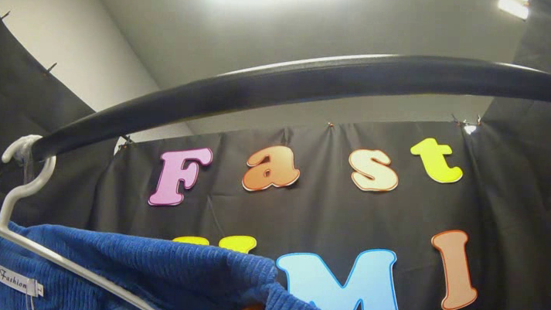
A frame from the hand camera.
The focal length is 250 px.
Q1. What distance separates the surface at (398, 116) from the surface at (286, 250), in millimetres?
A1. 2371 millimetres or so.

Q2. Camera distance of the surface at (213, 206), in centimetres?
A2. 85.2 centimetres from the camera.

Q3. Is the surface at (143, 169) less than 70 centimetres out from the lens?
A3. No

